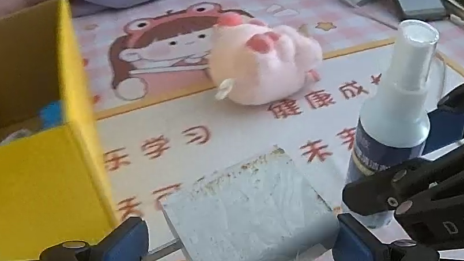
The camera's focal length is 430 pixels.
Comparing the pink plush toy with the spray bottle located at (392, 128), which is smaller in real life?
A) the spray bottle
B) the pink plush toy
A) the spray bottle
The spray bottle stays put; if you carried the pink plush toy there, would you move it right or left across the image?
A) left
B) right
B) right
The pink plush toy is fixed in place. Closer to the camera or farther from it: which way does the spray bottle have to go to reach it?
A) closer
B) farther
B) farther
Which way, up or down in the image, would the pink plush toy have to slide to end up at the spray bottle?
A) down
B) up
A) down
